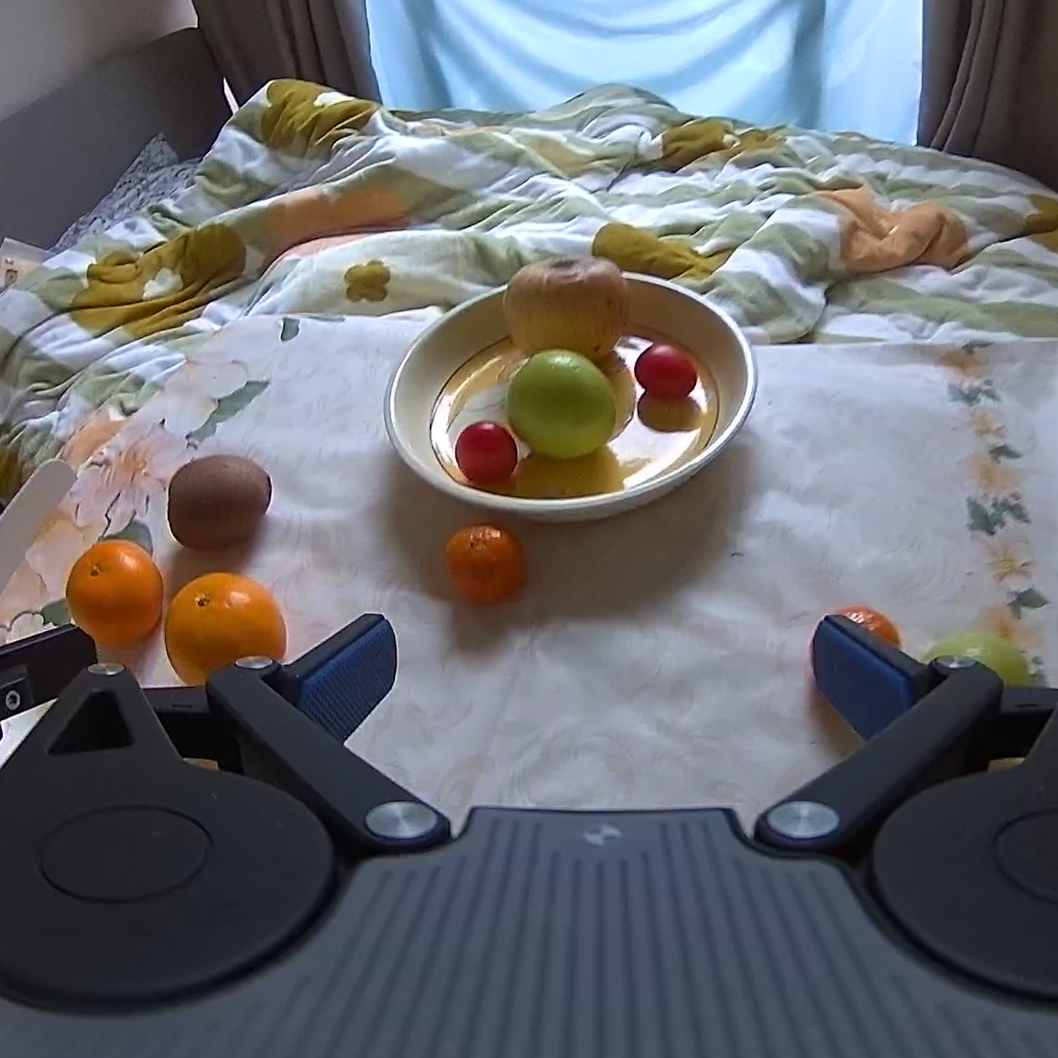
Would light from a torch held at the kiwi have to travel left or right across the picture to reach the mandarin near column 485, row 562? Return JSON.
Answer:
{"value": "right"}
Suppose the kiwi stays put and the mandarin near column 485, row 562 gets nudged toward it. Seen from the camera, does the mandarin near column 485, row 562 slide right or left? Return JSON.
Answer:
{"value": "left"}
